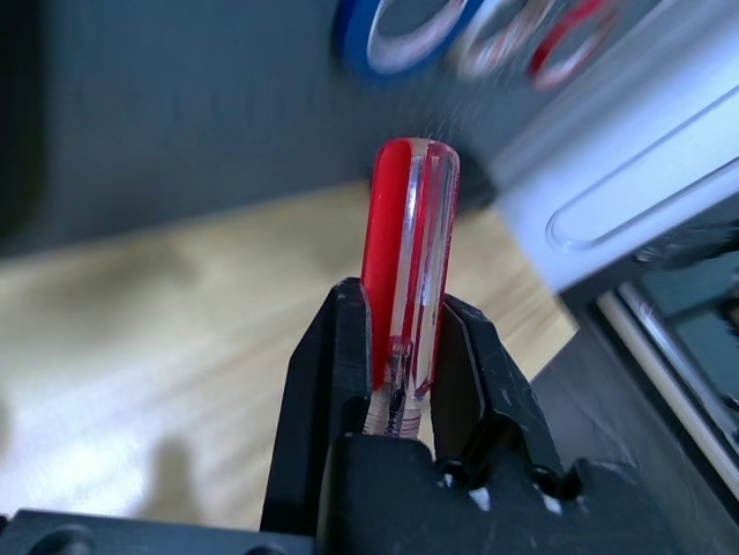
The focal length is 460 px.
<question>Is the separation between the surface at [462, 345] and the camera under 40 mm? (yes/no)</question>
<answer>No.</answer>
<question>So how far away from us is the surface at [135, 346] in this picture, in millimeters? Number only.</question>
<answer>328</answer>
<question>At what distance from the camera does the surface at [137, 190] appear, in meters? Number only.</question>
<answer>0.272</answer>
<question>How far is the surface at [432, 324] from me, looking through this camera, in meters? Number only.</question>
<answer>0.110</answer>
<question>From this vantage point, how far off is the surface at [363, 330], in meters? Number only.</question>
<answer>0.098</answer>
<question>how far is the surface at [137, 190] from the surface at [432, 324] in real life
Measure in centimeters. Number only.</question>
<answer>23.1</answer>
